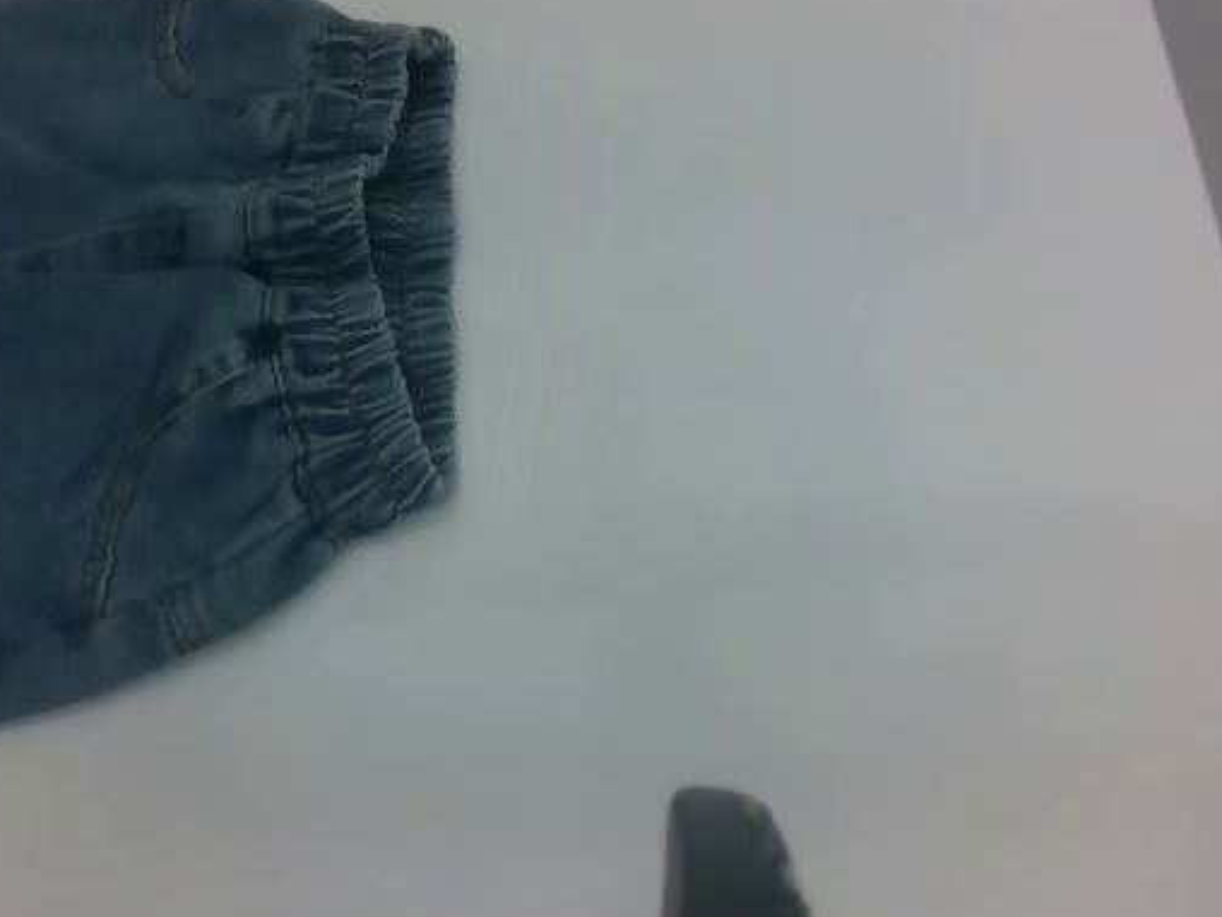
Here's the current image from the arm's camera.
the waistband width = 0.068 m
